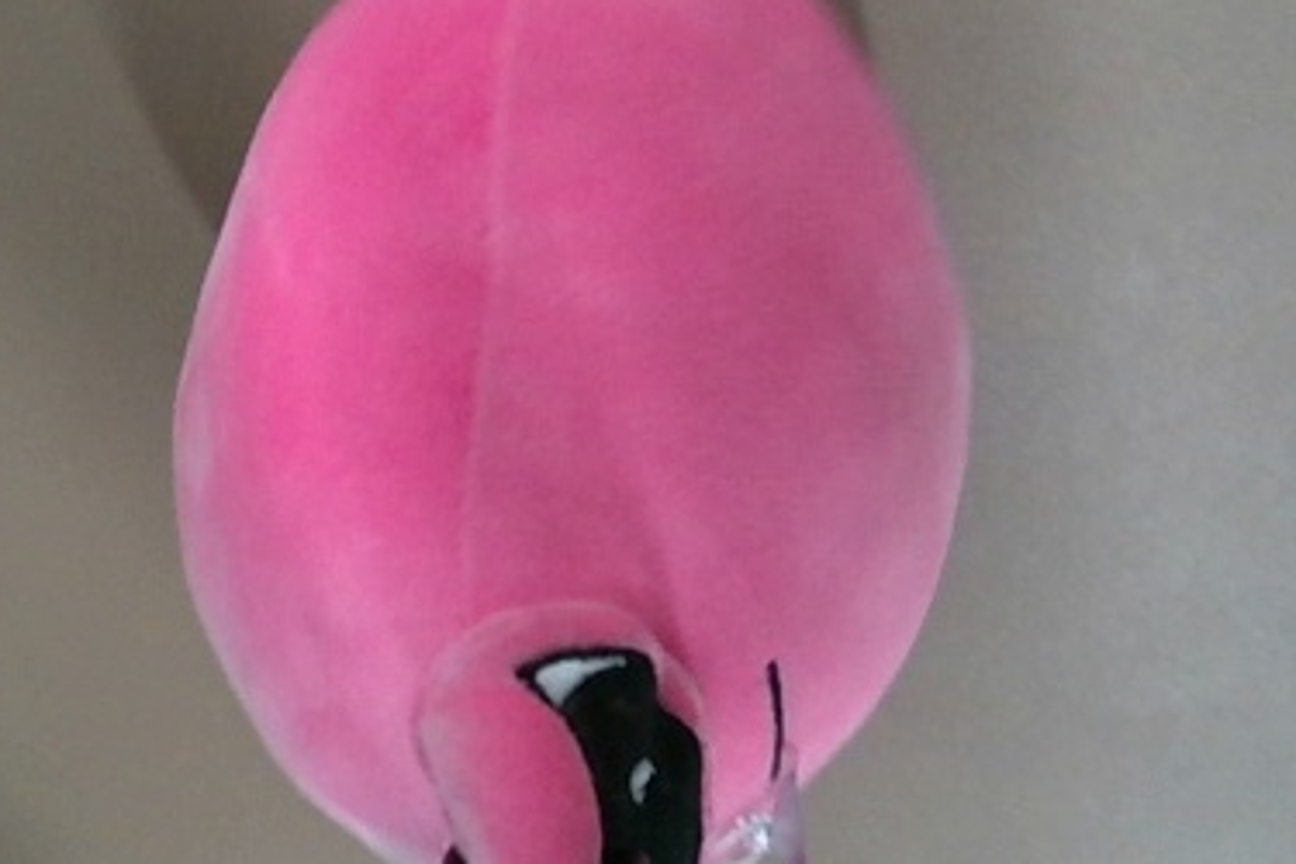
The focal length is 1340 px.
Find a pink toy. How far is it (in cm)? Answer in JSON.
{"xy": [582, 350], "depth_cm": 18.3}
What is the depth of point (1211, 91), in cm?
26.7
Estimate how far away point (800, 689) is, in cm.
18.6
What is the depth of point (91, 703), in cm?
42.3
